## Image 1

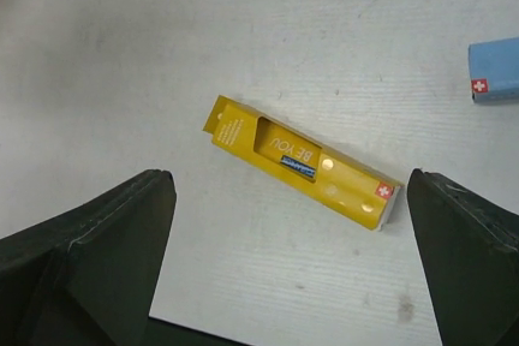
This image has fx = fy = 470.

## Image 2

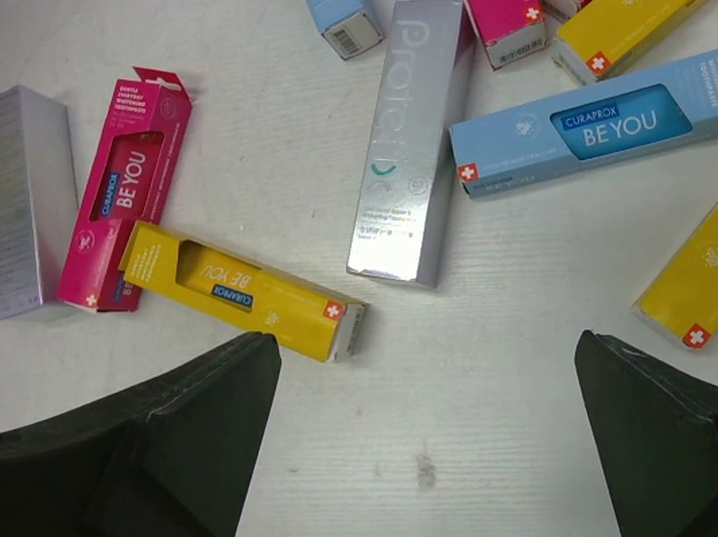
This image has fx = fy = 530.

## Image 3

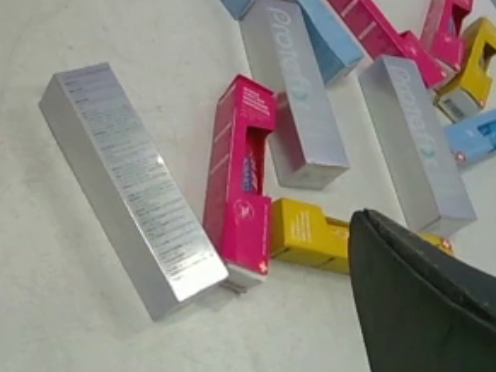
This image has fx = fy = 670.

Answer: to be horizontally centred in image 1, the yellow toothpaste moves left.
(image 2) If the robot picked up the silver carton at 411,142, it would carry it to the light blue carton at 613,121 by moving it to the right in the frame.
